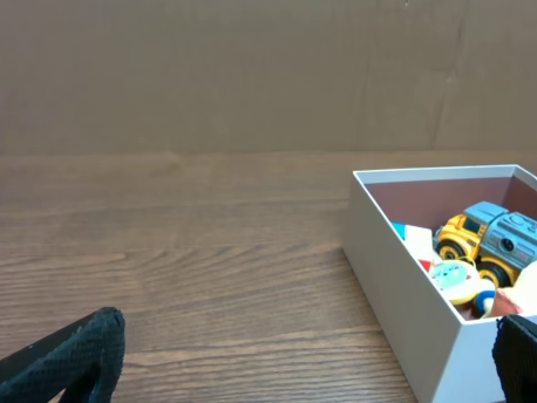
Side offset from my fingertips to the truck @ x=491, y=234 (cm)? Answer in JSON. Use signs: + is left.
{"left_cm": -16.4}
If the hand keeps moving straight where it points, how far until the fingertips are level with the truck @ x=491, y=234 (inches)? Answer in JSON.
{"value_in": 8.8}
